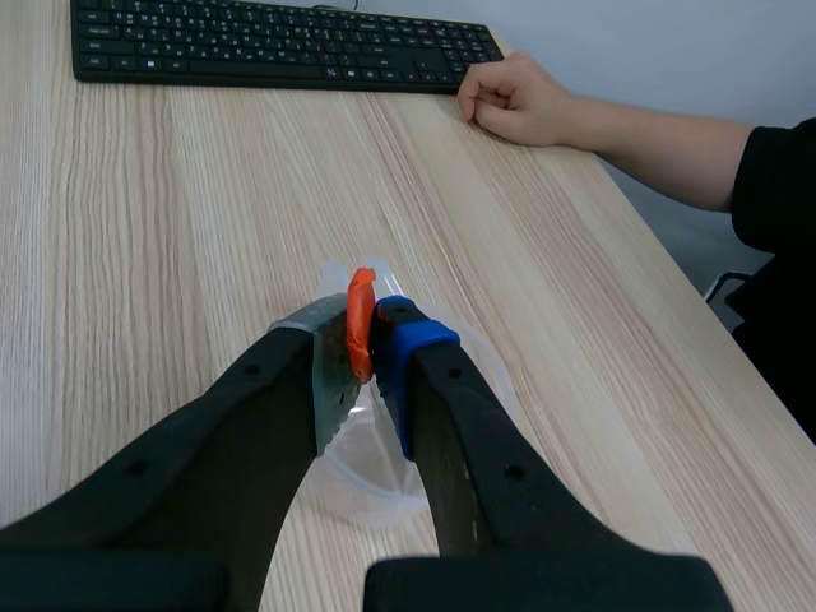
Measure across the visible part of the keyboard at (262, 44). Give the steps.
Actual size ≈ 40.6 cm
Edge pixels: (73, 38), (500, 52)
Apparent size = √((500 − 73)² + (52 − 38)²) = 427 px
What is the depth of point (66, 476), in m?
0.234
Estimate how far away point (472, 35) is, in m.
0.557
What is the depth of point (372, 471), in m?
0.265
